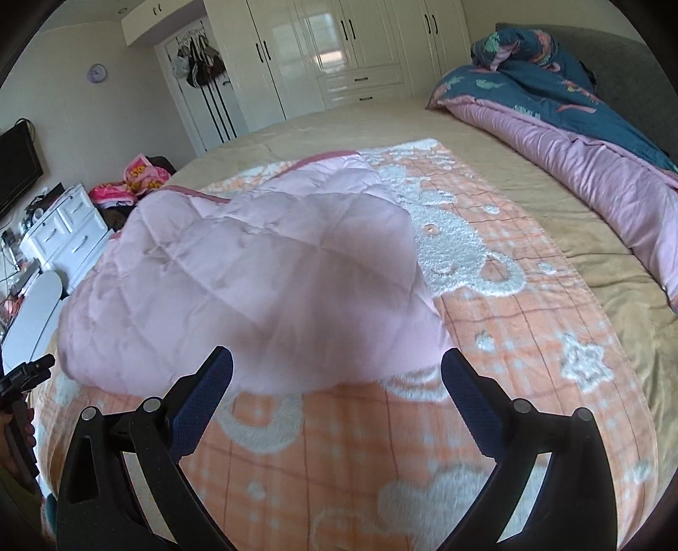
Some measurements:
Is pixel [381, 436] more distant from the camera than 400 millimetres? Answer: No
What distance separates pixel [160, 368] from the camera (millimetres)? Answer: 173 millimetres
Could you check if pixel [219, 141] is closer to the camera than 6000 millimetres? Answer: Yes
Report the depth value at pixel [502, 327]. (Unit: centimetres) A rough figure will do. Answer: 20 centimetres
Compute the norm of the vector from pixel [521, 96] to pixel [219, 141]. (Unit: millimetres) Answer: 3233 millimetres
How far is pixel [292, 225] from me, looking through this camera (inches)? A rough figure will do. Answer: 9 inches
